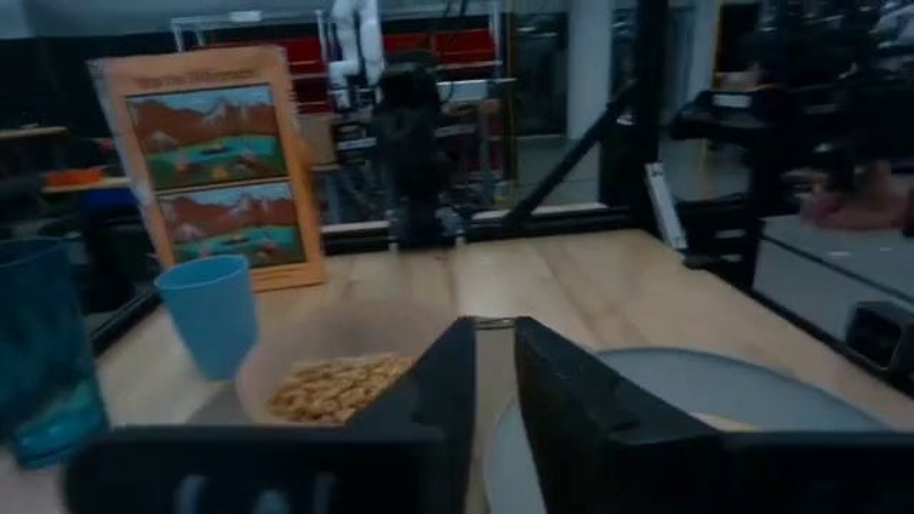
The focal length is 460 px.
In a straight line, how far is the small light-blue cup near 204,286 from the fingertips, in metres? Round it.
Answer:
roughly 0.37 m
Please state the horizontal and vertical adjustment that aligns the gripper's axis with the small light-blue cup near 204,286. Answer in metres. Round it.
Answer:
left: 0.23 m; down: 0.10 m
